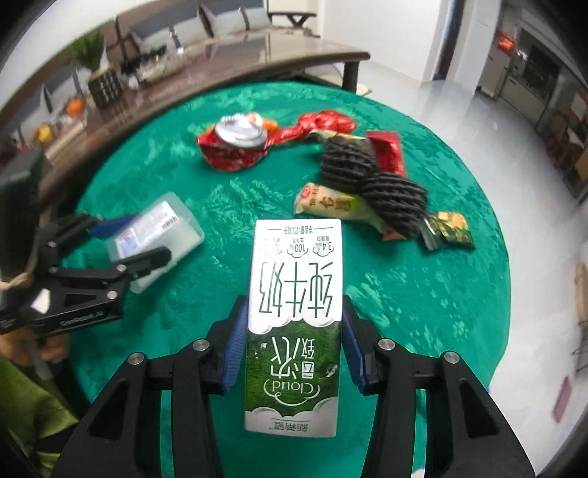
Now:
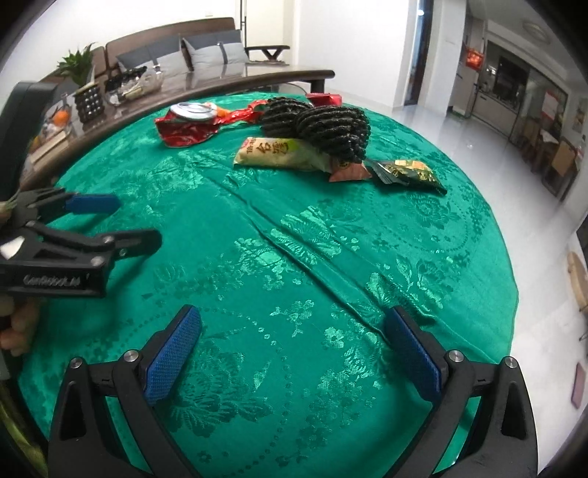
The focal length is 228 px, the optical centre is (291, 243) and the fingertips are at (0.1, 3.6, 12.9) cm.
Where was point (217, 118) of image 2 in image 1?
[266, 141]
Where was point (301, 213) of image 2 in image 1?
[361, 284]
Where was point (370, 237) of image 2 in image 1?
[410, 306]
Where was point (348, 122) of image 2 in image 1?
[414, 200]
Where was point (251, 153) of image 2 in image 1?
[314, 205]
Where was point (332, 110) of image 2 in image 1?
[399, 183]
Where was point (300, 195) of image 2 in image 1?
[359, 258]
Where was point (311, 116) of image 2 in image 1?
[377, 183]
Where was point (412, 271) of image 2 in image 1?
[433, 336]
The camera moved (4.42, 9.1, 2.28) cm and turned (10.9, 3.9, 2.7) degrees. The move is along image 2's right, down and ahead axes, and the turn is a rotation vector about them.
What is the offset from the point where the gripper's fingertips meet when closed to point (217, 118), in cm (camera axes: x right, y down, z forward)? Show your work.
Same point in image 1: (266, 141)
Lens distortion: too large to triangulate
Depth by eye ≈ 25.4 cm
Right of the camera ≈ -9.7 cm
Down from the camera ≈ -16.5 cm
From the fingertips = (right, down, depth) - fingertips = (-9.7, -16.5, 25.4) - (0.1, 3.6, 12.9) = (-9.8, -20.1, 12.5) cm
Between the fingers? no
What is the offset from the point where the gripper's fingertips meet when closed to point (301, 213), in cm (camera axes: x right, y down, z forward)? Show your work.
Same point in image 1: (361, 284)
Lens distortion: small
Without the rotation = (361, 284) rotated by (-10.9, -3.9, -2.7) degrees = (350, 326)
Shift in y = 326 - 213 = 113 px
Pixels from centre = 326 - 243 = 83 px
Depth = (focal length · move down - pixels from centre · move ahead) / shift = (228 · 9.1 - 83 · 2.28) / 113 = (2074.8 - 189.24) / 113 = 1885.56 / 113 = 16.7 cm
Right of the camera = (x - centre x) · depth / focal length = (301 - 291) · 16.7 / 228 = 0.7 cm
Down from the camera = (y - centre y) · depth / focal length = (213 - 243) · 16.7 / 228 = -2.2 cm
From the fingertips = (right, down, depth) - fingertips = (0.7, -2.2, 16.7) - (0.1, 3.6, 12.9) = (0.6, -5.8, 3.8) cm
Between the fingers? no
